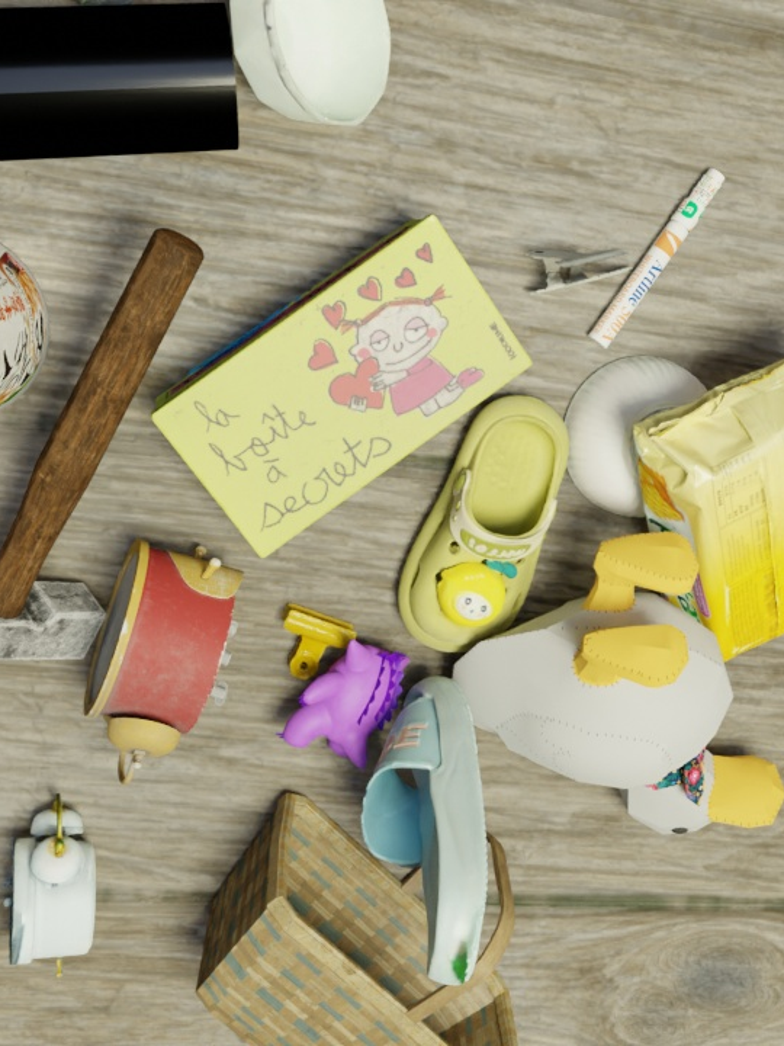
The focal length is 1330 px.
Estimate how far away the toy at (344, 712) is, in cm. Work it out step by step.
Edges: (356, 639), (299, 747)
Real size ≈ 8.5 cm
Size in the image = √((356 - 299)² + (747 - 639)²) = 122 px
Distance = focal length · real size / size in the image = 1330 · 8.5 / 122 = 92.7 cm
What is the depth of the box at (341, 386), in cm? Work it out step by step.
Edges: (201, 484), (480, 282)
Real size ≈ 22.6 cm
Size in the image = √((480 - 201)² + (484 - 282)²) = 344 px
Distance = focal length · real size / size in the image = 1330 · 22.6 / 344 = 87.4 cm
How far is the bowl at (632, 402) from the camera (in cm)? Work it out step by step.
Edges: (665, 358), (592, 503)
Real size ≈ 11.5 cm
Size in the image = √((665 - 592)² + (503 - 358)²) = 162 px
Distance = focal length · real size / size in the image = 1330 · 11.5 / 162 = 94.4 cm
